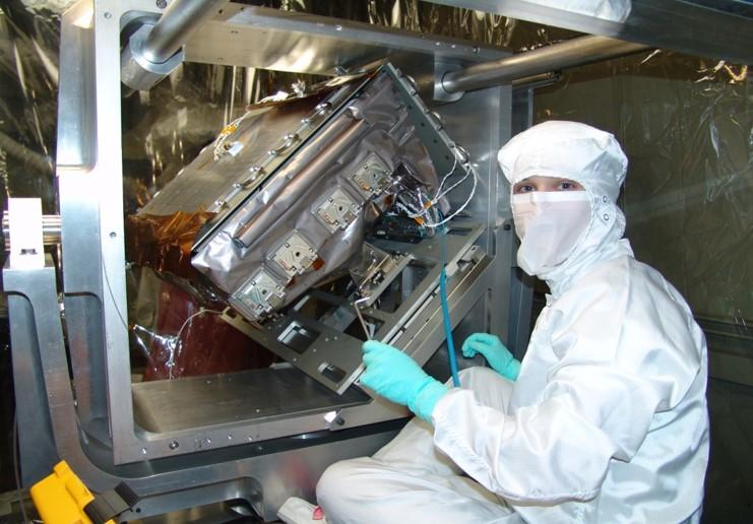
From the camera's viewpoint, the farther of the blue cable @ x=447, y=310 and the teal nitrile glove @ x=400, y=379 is the blue cable.
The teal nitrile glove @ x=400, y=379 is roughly 0.09 meters across.
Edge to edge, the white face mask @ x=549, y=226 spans 0.17 meters.
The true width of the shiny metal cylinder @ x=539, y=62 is 0.05 meters.
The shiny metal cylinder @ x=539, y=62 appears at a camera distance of 1.97 meters.
